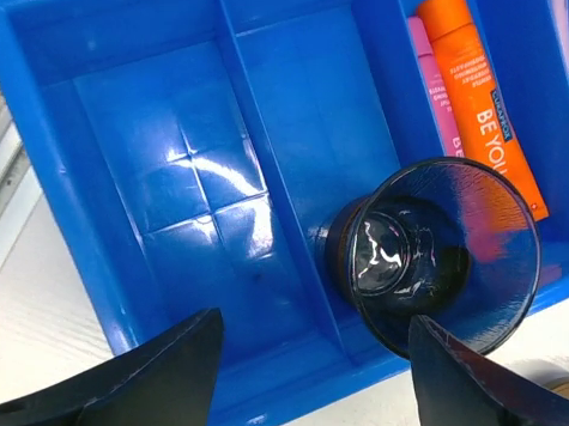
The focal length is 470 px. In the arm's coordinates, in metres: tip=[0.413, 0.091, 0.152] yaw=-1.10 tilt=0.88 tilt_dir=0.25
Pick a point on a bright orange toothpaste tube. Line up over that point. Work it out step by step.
Bright orange toothpaste tube: at (480, 98)
Where the gripper would land: (267, 290)
Offset right in the image ≈ 0.121 m
Offset up in the image ≈ 0.111 m
Image right, in the arm's axes = (cos(yaw), sin(yaw)) = (cos(-1.10), sin(-1.10)) = (0.454, -0.891)
Image up, in the arm's axes = (-sin(yaw), cos(yaw)) = (0.891, 0.454)
Move = offset right × image right + offset up × image up = 0.121 × (0.454, -0.891) + 0.111 × (0.891, 0.454) = (0.154, -0.057) m
Target = tip + move = (0.413, 0.091) + (0.154, -0.057) = (0.567, 0.034) m
Distance to move = √(0.154² + (-0.057)²) = 0.164 m
Lined up before moving (within 0.02 m)? 0.164 ≥ 0.02, so no
